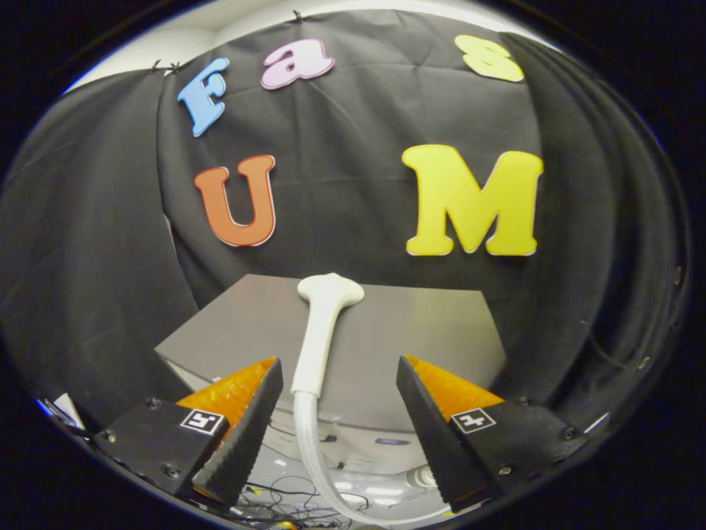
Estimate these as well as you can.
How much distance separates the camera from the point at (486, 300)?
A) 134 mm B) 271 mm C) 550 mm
C
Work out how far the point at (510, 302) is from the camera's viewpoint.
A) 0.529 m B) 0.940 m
A
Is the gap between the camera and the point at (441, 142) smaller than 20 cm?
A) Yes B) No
B
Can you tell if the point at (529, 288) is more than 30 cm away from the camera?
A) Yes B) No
A
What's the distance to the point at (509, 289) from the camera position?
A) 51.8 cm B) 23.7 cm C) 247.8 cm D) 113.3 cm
A
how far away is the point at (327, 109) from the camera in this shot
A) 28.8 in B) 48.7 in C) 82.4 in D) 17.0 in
D
